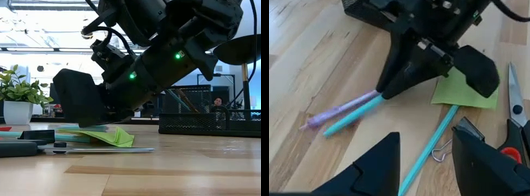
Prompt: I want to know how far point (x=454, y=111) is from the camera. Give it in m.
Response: roughly 0.301 metres

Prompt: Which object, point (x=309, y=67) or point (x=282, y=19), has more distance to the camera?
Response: point (x=282, y=19)

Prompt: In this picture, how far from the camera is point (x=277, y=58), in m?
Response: roughly 0.401 metres

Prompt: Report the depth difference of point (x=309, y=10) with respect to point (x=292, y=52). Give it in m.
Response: roughly 0.075 metres

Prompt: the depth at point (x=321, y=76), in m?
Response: roughly 0.366 metres

